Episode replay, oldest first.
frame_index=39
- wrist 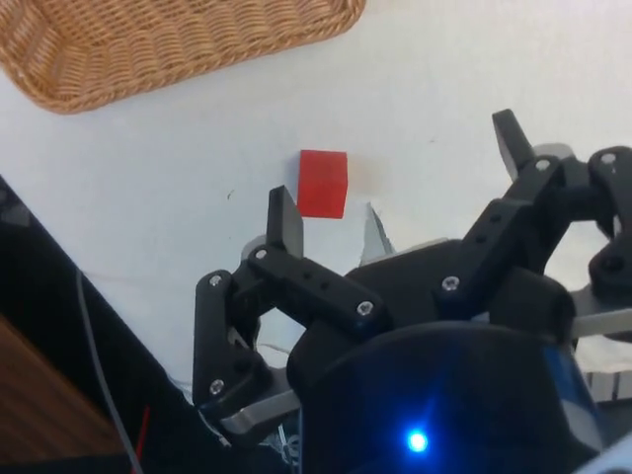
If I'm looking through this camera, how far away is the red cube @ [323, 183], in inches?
Around 23.1 inches
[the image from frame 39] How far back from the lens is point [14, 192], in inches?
Around 26.3 inches
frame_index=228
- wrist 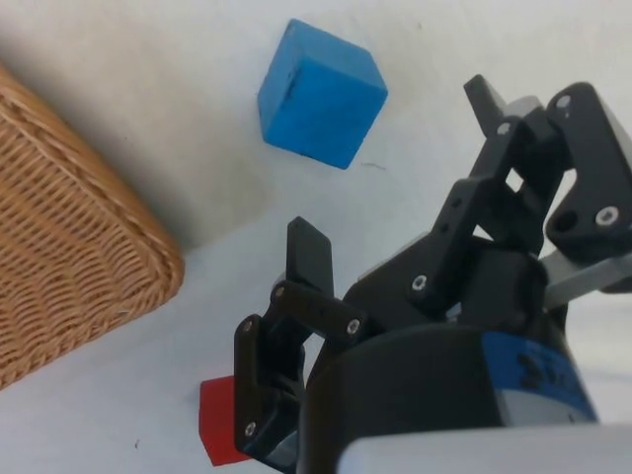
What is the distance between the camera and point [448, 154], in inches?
Around 15.2 inches
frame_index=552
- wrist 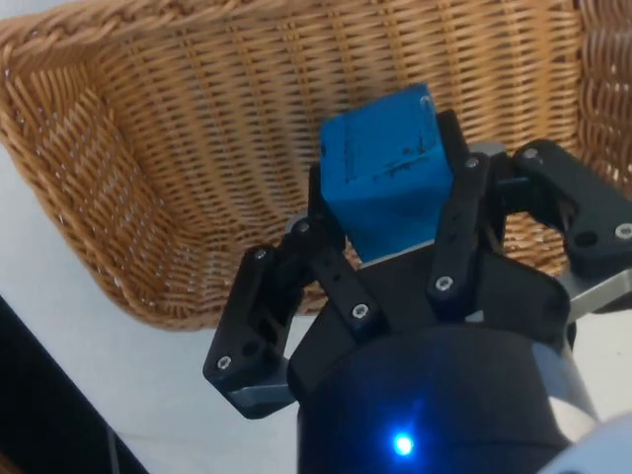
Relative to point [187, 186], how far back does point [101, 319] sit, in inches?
Around 4.4 inches
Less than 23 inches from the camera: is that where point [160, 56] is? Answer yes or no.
Yes
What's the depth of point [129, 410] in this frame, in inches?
Around 21.9 inches
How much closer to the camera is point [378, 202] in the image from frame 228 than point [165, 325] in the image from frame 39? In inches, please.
17.1 inches
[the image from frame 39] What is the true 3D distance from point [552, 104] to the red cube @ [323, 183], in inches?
Around 9.1 inches
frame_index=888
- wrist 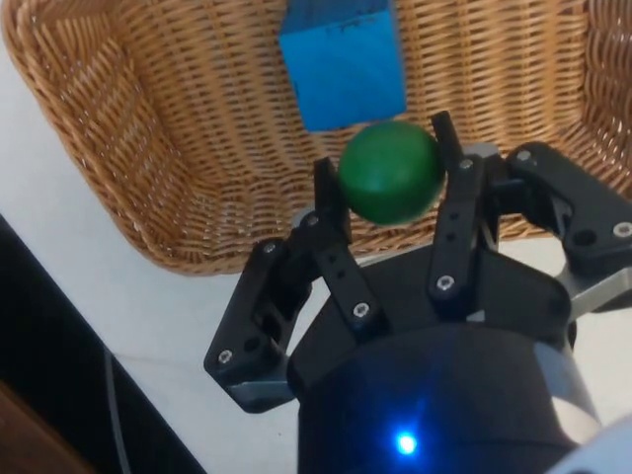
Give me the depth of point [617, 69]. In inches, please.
Around 11.6 inches
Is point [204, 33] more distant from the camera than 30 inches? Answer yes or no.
No
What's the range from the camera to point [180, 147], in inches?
Around 14.7 inches
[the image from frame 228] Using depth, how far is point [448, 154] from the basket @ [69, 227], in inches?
Around 9.4 inches
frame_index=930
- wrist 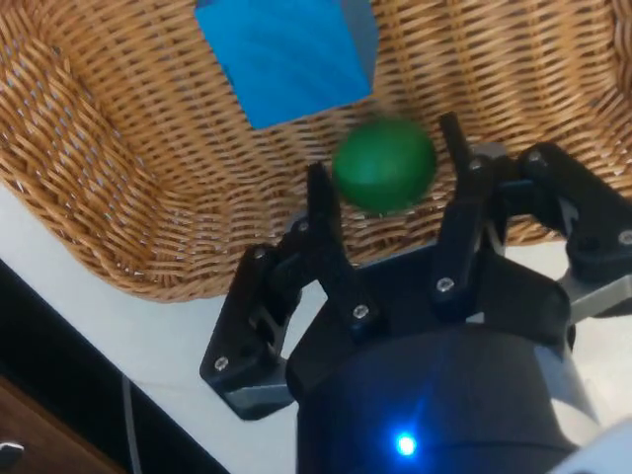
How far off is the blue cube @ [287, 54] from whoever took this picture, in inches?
Around 8.3 inches
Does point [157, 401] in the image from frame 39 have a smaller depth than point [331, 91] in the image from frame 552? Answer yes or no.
No
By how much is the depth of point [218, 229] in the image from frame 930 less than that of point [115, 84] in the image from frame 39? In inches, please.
6.7 inches
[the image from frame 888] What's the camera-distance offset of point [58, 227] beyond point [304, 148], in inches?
Around 3.4 inches
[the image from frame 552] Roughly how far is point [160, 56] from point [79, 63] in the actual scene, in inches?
Around 1.5 inches
